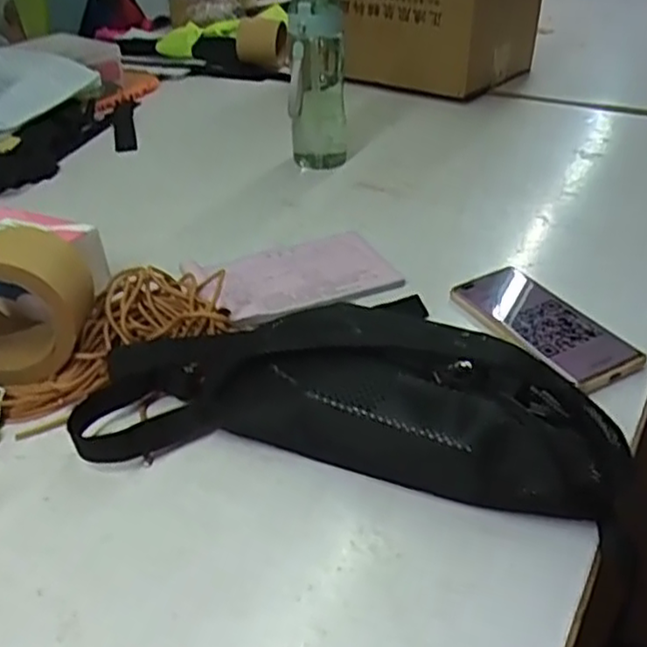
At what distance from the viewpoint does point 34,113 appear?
0.940 metres

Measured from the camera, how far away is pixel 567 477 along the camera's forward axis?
404 mm

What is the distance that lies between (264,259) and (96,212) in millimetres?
277

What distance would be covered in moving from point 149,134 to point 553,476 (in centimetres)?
80.5

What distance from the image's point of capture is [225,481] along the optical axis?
46.6cm

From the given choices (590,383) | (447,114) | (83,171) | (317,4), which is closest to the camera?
(590,383)

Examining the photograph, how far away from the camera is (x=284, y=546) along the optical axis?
0.424m

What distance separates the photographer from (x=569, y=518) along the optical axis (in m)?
0.427

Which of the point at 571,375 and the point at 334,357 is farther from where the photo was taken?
the point at 571,375

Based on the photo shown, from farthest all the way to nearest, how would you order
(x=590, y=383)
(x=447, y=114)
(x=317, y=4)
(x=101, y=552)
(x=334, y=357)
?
1. (x=447, y=114)
2. (x=317, y=4)
3. (x=590, y=383)
4. (x=334, y=357)
5. (x=101, y=552)

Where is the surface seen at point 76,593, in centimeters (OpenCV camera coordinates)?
(-14.4, 15.7, 39.7)

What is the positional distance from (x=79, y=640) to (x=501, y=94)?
1.002 m

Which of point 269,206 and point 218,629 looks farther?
point 269,206

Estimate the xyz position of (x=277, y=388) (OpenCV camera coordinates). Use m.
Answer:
(-0.034, 0.048, 0.504)

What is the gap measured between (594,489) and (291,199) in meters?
0.534

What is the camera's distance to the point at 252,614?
385 millimetres

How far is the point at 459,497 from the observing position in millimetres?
442

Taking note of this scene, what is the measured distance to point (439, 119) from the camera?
108.2cm

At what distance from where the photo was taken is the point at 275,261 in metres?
0.682

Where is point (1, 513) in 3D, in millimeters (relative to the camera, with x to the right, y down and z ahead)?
(-212, 125, 448)

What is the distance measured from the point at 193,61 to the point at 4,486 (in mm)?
1020

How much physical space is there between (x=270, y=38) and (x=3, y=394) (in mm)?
881

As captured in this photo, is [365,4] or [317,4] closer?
[317,4]
